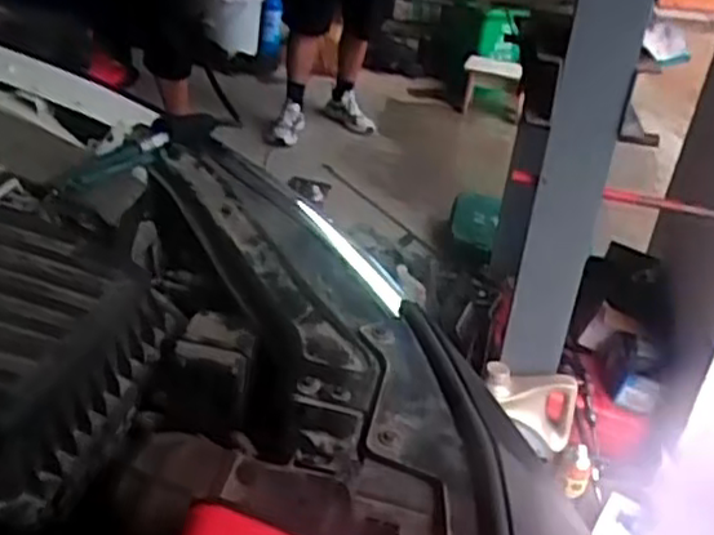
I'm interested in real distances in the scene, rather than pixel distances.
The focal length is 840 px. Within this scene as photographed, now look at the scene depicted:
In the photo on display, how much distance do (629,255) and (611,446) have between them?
21.07 inches

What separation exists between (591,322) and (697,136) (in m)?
0.801

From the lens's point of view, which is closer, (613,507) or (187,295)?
(187,295)

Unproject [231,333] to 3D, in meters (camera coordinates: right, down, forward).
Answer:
(-0.121, 0.064, 0.819)

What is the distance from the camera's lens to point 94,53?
2684 mm

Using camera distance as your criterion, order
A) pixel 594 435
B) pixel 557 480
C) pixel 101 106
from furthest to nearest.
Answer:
pixel 594 435 > pixel 557 480 > pixel 101 106

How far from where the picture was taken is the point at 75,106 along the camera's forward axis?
3.794 ft

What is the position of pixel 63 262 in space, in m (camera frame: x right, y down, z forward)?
(-0.259, -0.005, 0.751)

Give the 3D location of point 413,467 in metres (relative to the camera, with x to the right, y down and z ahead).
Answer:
(0.051, 0.179, 0.752)

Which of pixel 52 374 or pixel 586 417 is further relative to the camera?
pixel 586 417

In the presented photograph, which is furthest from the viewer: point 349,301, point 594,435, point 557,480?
point 594,435

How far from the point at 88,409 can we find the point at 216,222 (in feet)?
1.114

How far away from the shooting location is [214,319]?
33.29 inches

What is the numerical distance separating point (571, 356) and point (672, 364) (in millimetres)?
218

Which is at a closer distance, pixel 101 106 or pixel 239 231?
pixel 239 231

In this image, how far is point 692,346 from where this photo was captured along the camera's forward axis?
1.890 metres

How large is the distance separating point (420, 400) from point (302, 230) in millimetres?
301

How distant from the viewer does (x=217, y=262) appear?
0.994 meters

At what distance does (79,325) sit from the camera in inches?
27.72

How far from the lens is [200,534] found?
1.900ft

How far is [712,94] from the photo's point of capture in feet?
7.788

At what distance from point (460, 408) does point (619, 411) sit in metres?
1.158

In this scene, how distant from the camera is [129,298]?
77.3 centimetres
